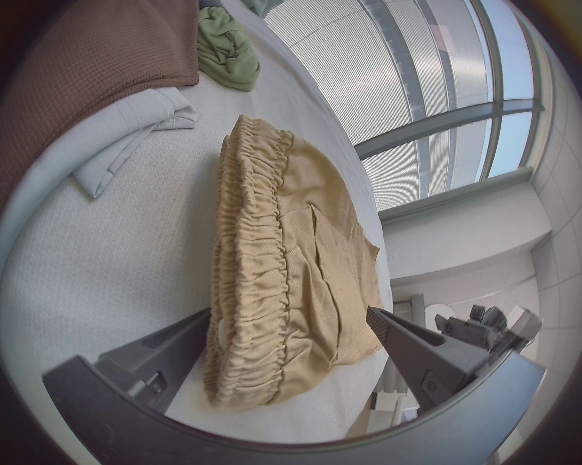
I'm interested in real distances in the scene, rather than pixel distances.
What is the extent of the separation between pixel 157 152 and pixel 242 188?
0.197ft

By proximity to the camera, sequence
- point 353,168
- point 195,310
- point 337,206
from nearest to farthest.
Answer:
point 195,310
point 337,206
point 353,168

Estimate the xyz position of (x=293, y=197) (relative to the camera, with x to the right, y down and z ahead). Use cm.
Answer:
(0.2, -2.3, 10.1)

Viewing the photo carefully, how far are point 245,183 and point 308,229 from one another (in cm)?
6.0

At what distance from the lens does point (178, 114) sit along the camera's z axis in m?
0.071

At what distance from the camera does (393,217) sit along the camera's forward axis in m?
1.817

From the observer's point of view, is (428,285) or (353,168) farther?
(428,285)

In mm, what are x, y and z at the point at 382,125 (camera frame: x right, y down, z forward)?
(783, -929, 1065)

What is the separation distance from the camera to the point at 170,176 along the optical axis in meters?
0.072

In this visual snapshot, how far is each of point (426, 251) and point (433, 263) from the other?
0.567 ft

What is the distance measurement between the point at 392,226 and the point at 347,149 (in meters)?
1.628

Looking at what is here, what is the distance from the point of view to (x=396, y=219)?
1805mm

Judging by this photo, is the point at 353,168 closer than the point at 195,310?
No

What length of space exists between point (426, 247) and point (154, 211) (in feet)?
7.422

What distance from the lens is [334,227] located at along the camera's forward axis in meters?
0.176

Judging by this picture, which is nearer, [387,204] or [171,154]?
[171,154]

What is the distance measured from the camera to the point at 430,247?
149.8 cm

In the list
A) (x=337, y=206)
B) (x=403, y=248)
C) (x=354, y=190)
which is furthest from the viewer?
(x=403, y=248)

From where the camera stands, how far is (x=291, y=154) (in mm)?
89

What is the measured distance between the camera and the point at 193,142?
0.086m

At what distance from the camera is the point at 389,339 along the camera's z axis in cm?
6.2

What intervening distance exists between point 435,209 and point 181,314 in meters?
2.401

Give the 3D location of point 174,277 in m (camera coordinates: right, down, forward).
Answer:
(-0.057, 0.022, 0.064)
